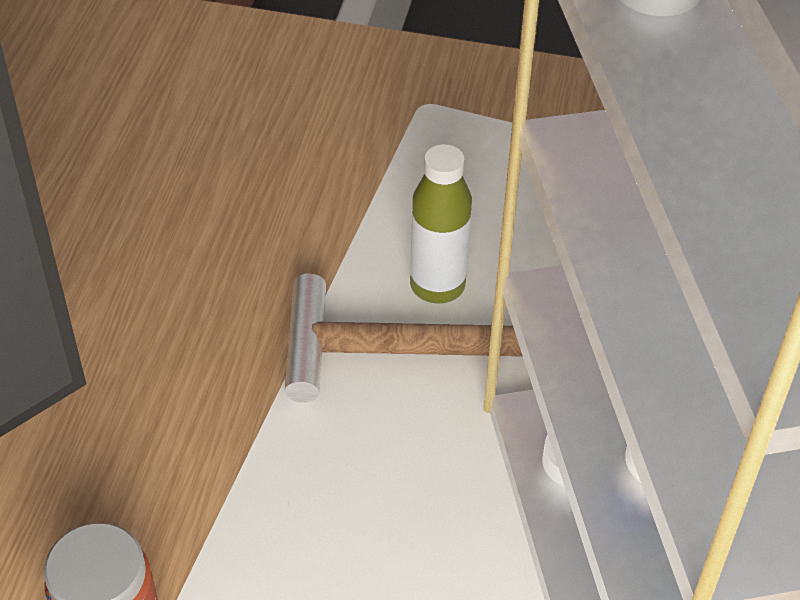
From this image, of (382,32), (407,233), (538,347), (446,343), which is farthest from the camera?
(382,32)

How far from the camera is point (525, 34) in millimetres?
832

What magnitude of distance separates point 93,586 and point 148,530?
0.141 metres

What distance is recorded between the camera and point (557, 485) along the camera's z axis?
1.055m

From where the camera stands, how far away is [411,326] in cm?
113.9

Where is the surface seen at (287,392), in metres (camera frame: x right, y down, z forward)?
(-0.087, 0.071, 1.111)

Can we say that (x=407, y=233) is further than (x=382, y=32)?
No

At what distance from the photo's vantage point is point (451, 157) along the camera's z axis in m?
1.094

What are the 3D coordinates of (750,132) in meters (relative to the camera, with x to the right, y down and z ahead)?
(0.164, -0.079, 0.676)

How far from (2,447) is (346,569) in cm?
28.2

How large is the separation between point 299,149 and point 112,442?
0.346 meters

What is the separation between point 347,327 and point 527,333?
21.5 cm

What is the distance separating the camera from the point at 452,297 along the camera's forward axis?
1.187 metres

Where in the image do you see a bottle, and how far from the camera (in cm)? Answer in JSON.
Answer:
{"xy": [440, 227], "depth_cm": 111.8}

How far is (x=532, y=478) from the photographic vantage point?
3.475 ft

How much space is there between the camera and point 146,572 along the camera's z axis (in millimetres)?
933

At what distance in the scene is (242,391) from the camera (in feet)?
3.702

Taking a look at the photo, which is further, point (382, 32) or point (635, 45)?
point (382, 32)
